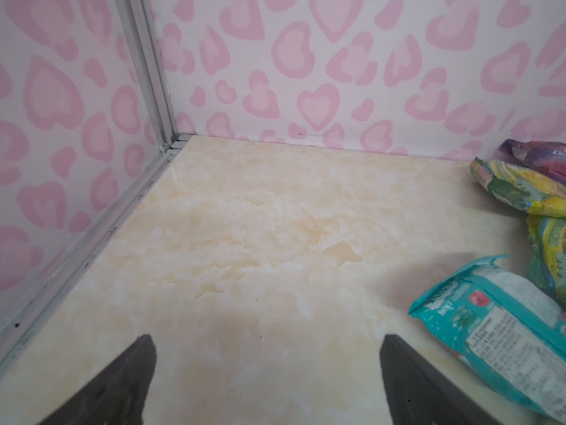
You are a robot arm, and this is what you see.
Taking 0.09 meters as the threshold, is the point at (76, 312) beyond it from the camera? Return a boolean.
true

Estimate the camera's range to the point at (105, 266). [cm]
roughly 23.9 centimeters

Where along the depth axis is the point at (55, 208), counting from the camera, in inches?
roughly 10.8 inches

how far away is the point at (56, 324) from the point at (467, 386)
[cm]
roughly 34.3 centimeters

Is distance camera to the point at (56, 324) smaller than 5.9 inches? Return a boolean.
false

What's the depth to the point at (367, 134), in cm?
roughly 44.8 centimeters

